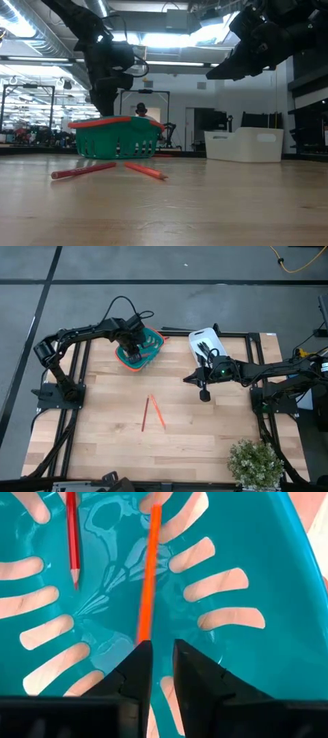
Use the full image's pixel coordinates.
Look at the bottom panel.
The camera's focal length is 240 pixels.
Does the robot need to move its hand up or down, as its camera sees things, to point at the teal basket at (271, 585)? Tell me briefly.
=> Up in the wrist-cam view.
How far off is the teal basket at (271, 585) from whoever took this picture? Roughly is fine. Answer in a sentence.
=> The depth is 11 centimetres.
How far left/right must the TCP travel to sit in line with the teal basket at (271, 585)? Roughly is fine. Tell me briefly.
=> From here, 5 centimetres right.
